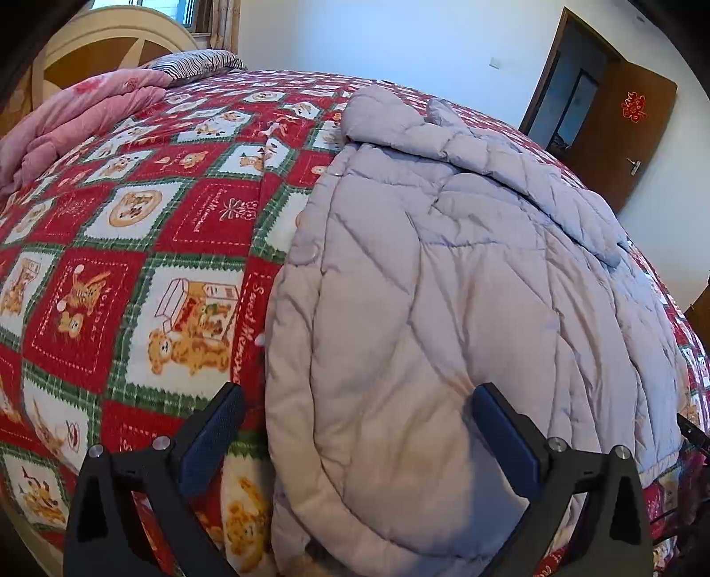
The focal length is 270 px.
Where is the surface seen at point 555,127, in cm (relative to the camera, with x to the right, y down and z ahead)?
(301.6, -272.1, 265.8)

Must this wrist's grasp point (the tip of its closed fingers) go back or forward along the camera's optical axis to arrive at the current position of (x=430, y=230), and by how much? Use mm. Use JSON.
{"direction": "forward", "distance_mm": 26}

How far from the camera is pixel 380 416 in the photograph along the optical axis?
8.8cm

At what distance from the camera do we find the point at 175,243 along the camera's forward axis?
5.69 inches

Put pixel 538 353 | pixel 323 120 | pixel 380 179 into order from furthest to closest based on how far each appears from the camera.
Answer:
1. pixel 323 120
2. pixel 380 179
3. pixel 538 353

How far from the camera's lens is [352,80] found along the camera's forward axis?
852 millimetres

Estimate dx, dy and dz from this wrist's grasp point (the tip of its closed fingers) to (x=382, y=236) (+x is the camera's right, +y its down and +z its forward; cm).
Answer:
(1.3, -7.0, 0.7)

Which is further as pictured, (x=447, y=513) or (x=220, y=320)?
(x=220, y=320)

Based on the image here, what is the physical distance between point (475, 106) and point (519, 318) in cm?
244.8

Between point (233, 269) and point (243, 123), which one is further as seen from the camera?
point (243, 123)

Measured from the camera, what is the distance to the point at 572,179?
607mm

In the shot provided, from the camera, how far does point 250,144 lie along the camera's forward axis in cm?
24.8

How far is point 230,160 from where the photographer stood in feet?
0.713

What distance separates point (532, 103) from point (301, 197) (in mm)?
2651

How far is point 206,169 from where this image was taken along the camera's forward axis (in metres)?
0.201

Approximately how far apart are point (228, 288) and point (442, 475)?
0.433 feet

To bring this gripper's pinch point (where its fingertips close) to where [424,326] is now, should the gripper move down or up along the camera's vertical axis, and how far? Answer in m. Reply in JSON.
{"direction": "up", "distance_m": 0.026}

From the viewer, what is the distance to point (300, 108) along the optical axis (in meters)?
0.373

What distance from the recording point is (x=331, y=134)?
31.5 centimetres

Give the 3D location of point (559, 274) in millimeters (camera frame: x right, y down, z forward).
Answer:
(146, -23, 158)

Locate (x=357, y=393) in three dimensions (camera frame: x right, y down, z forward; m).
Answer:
(0.000, 0.030, 0.090)

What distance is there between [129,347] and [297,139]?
0.282 m

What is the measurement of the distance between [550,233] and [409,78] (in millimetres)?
2191

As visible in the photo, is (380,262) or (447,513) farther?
(380,262)

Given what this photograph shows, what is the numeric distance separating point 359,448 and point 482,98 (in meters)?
2.545

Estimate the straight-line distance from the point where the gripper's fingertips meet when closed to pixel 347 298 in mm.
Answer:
44

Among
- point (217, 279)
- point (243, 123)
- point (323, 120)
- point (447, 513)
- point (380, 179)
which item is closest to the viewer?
point (447, 513)
